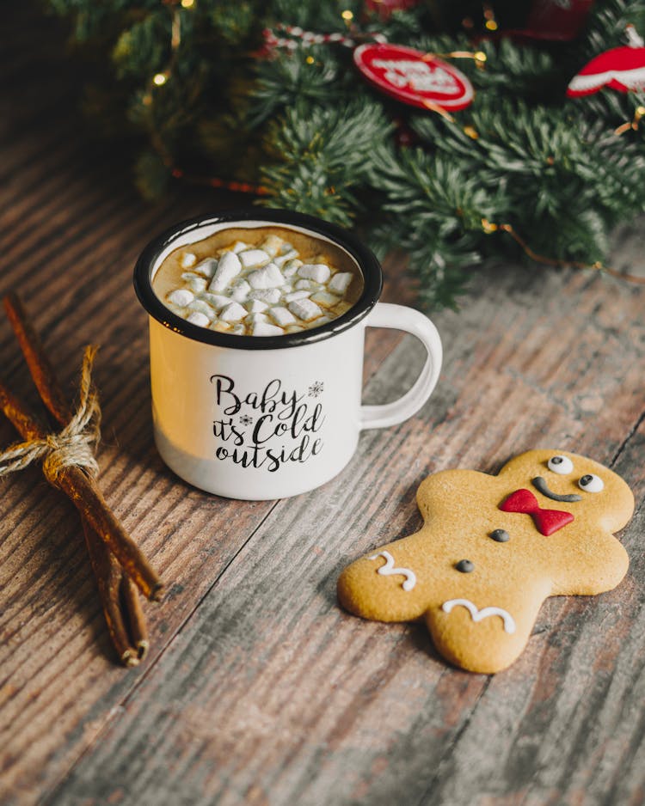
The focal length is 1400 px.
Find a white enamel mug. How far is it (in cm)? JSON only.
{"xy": [268, 377], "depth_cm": 48.7}
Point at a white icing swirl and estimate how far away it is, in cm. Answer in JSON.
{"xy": [482, 613], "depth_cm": 47.8}
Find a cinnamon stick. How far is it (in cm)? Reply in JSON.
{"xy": [110, 594], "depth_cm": 48.2}
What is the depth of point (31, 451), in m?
0.525
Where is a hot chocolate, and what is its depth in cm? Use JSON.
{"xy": [259, 281], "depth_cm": 51.2}
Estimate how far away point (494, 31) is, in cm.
62.8
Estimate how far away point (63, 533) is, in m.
0.516
